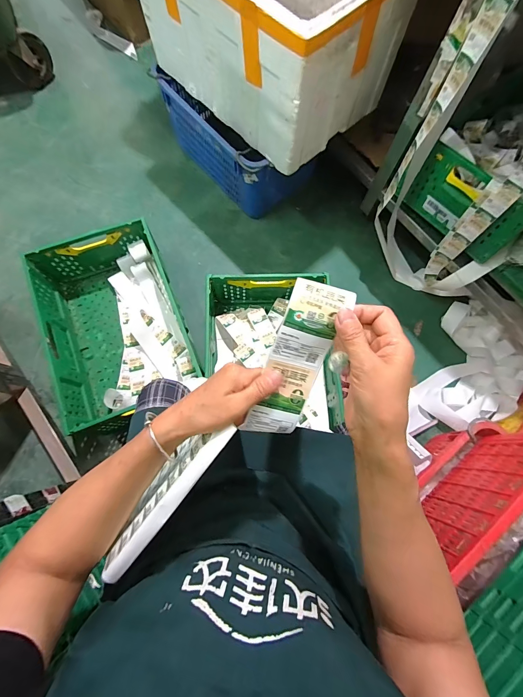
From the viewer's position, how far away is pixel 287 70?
69.6 cm

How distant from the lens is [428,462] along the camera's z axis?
0.834 m

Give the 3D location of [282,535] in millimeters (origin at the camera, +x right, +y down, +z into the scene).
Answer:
(32, 293, 462)

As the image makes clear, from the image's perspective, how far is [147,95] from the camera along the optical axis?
1.425 metres

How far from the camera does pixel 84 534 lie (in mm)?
292

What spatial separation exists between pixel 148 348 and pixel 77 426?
1.158 ft

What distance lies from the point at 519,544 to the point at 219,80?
1328mm

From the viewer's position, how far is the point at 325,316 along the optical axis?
28.4 centimetres

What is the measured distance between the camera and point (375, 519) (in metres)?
0.286

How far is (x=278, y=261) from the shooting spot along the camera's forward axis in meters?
1.214

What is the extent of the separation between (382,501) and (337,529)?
9.00 inches

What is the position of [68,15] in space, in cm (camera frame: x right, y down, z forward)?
(-93.4, -161.0, 146.2)

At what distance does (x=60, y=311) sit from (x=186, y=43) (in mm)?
917

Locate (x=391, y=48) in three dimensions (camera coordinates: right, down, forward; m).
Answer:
(0.361, -0.834, 0.846)

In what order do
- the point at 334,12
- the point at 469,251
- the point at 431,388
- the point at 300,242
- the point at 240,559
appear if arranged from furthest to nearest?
the point at 300,242
the point at 431,388
the point at 469,251
the point at 334,12
the point at 240,559

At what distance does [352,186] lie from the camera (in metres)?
1.236

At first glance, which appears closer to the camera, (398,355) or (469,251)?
(398,355)

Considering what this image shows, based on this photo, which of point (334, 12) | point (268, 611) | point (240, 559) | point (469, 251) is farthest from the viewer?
point (469, 251)

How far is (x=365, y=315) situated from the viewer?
284 mm

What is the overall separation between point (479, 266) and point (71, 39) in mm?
2050

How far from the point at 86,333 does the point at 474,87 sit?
5.773 ft

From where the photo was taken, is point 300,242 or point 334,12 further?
point 300,242

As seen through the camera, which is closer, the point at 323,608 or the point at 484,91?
the point at 323,608
